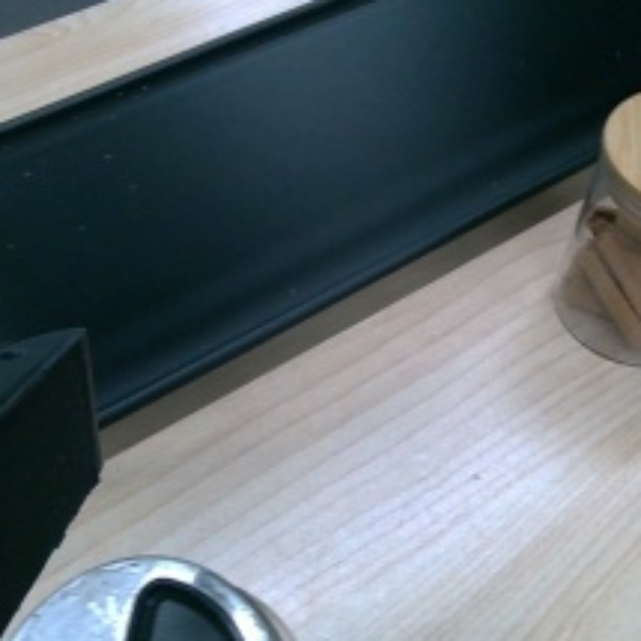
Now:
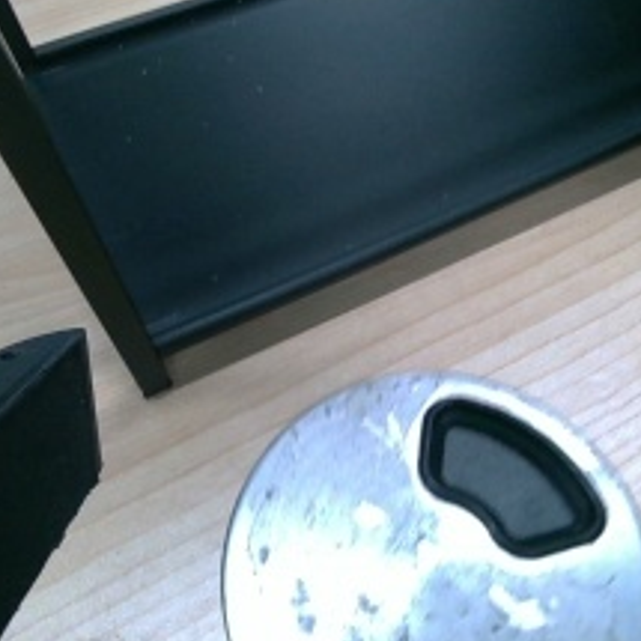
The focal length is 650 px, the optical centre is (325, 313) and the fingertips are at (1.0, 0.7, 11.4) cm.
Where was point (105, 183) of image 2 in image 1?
out of view
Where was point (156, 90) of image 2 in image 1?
[38, 194]
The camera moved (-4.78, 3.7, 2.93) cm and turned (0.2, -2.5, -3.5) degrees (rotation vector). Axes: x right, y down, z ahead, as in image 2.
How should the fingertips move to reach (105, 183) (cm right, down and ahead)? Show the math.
Same point in image 1: out of view, so can't triangulate
Estimated depth ≈ 27.2 cm
Right of the camera = (x − centre x) × depth ÷ focal length = (105 − 325) × 27.2 ÷ 650 = -9.2 cm
Down from the camera = (y − centre y) × depth ÷ focal length = (183 − 313) × 27.2 ÷ 650 = -5.4 cm
From the fingertips = (right, down, depth) − fingertips = (-9.2, -5.4, 27.2) − (1.0, 0.7, 11.4) = (-10.2, -6.1, 15.8) cm
Between the fingers? no
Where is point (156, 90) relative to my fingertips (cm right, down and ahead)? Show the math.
Same point in image 1: (38, 194)
Lens distortion: small
With the camera's turn undone = (38, 194) rotated by (-0.2, 2.5, 3.5) degrees = (79, 182)
Disparity in y = 182 − 90 = 92 px
Pixels from centre = 182 − 313 = -131 px
Depth = (focal length × move down − pixels from centre × move ahead) ÷ disparity = (650 × 3.7 − (-131) × 2.93) ÷ 92 = (2405 − (-383.83)) ÷ 92 = 2788.83 ÷ 92 = 30.3 cm
Right of the camera = (x − centre x) × depth ÷ focal length = (156 − 325) × 30.3 ÷ 650 = -7.9 cm
Down from the camera = (y − centre y) × depth ÷ focal length = (90 − 313) × 30.3 ÷ 650 = -10.4 cm
From the fingertips = (right, down, depth) − fingertips = (-7.9, -10.4, 30.3) − (1.0, 0.7, 11.4) = (-8.9, -11.1, 18.9) cm
Between the fingers? no
